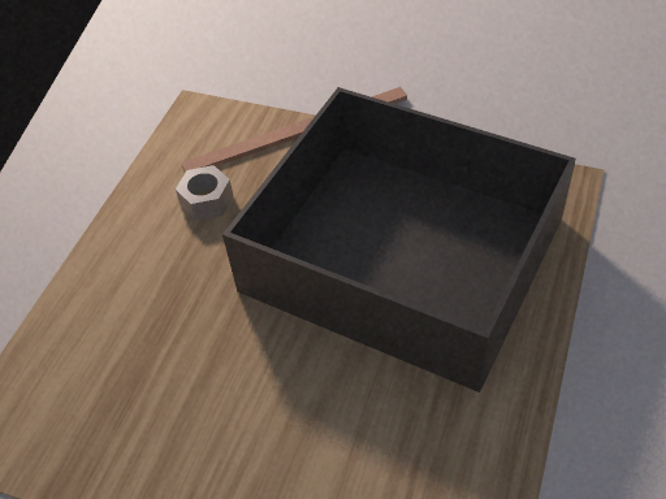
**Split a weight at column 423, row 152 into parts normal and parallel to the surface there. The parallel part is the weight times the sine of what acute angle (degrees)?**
About 90°

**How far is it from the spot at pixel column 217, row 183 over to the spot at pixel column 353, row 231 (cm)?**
About 7.8 cm

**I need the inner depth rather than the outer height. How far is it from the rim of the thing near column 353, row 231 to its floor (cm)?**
About 4.2 cm

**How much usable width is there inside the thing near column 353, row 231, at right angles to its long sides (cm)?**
About 10.8 cm

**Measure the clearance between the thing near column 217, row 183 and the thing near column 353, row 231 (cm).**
About 3.5 cm

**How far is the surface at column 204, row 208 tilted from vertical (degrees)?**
About 1°

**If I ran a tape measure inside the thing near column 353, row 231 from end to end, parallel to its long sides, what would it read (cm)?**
About 12.4 cm

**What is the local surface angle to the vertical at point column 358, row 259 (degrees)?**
About 90°

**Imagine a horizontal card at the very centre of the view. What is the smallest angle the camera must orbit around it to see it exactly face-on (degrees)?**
About 39°

